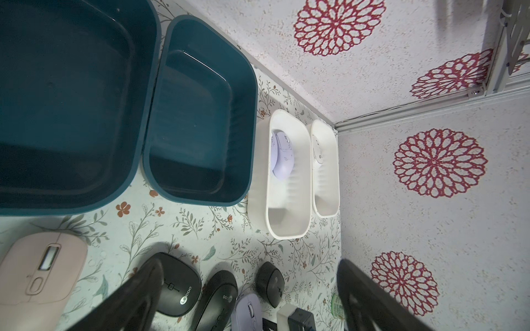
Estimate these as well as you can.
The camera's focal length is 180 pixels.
Suppose a caption reads 'the white mouse located at x=41, y=267 appears on the right side of the black mouse located at x=181, y=286'. Is the caption correct? No
Suppose the camera were aimed squarely at the black mice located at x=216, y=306. Which way, right or left, should it pan to center the white mouse located at x=41, y=267? Left
Would an on-camera flash light the black mice less strongly than the black mouse located at x=181, y=286? Yes
If someone denied that the black mice is farther from the camera than the black mouse located at x=181, y=286, would they be right or wrong? Wrong
If the gripper swept sideways toward the black mice, which of its sides, left or right, would the gripper reach first, as seen from the camera? Right
Which image half, right or left, should the arm drop a lid in so it is on the other side from the black mouse located at x=181, y=286? Right
